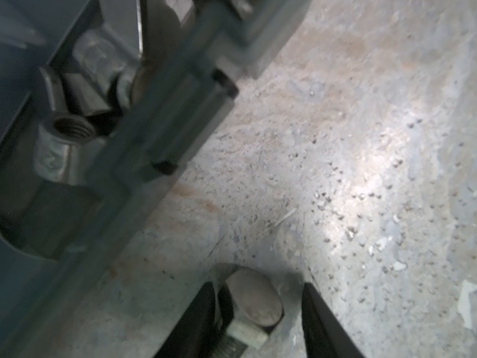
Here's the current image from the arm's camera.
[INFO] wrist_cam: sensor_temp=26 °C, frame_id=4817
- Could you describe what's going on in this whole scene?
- A metal bolt lies between two dark gripper fingertips on a worn, speckled grey surface. At the upper left, a grey-blue plastic container holds several metal pieces, including what look like wing nuts.
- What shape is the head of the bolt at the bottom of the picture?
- The bolt's head is hexagonal.
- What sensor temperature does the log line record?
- The log line records a sensor temperature of 26 °C.
